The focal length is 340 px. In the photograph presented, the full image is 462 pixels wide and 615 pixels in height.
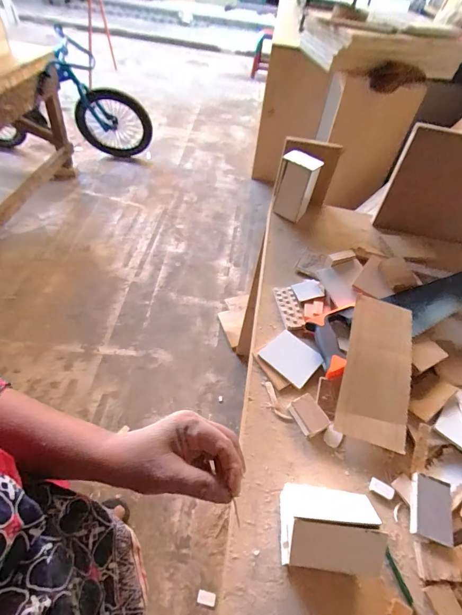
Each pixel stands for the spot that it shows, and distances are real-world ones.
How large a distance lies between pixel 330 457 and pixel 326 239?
493mm

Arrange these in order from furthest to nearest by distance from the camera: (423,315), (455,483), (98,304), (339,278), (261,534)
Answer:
1. (98,304)
2. (339,278)
3. (423,315)
4. (455,483)
5. (261,534)

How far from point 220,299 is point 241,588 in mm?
1474

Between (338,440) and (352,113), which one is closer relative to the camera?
(338,440)

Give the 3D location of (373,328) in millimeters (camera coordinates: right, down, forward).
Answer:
(245, 36, 583)

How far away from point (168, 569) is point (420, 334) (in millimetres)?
1044

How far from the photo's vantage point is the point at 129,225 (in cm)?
214.3

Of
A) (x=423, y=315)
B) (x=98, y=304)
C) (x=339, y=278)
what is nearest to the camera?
(x=423, y=315)

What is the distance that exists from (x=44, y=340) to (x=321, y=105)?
6.643 ft

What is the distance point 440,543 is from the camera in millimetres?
423

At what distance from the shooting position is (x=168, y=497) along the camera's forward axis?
1.164m

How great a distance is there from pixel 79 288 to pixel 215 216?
987 mm

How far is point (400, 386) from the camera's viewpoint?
0.529 meters

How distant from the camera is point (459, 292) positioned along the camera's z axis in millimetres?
636

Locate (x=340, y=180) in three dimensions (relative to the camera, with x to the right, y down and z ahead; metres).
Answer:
(0.673, -0.780, 2.080)

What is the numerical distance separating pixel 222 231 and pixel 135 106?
1.021m

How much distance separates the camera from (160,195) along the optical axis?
2.550 meters

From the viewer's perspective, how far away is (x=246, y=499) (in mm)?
447

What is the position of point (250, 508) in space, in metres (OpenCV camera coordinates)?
(0.025, 0.262, 0.441)

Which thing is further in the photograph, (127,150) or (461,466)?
(127,150)

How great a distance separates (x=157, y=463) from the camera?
292 mm

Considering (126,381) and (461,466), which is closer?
(461,466)

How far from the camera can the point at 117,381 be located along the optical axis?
4.669ft
